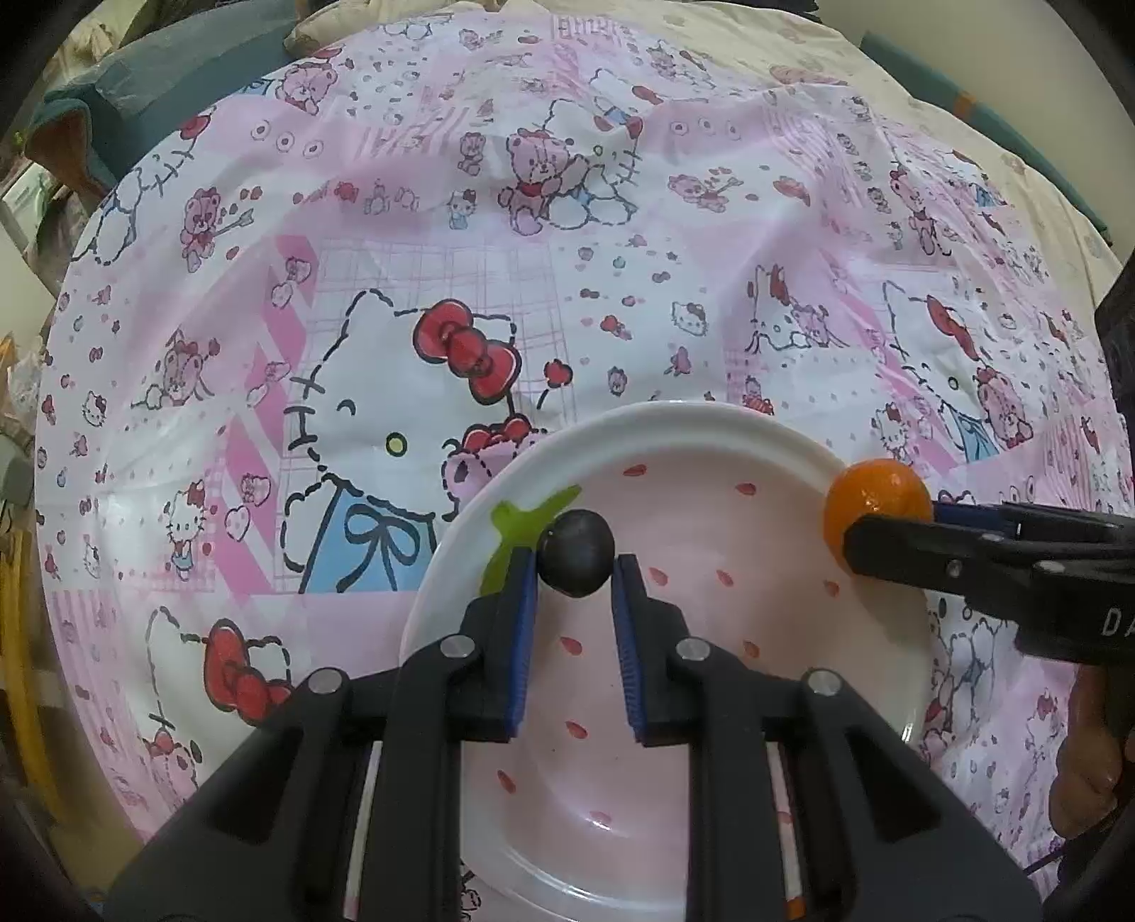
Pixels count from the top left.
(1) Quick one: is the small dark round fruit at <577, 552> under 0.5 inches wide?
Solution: no
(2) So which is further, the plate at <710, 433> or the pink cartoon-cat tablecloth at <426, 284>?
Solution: the pink cartoon-cat tablecloth
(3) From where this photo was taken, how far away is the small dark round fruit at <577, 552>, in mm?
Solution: 117 millimetres
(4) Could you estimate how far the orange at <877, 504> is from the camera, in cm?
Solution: 11.3 centimetres
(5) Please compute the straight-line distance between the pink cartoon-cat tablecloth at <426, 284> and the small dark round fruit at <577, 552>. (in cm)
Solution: 14.5 centimetres
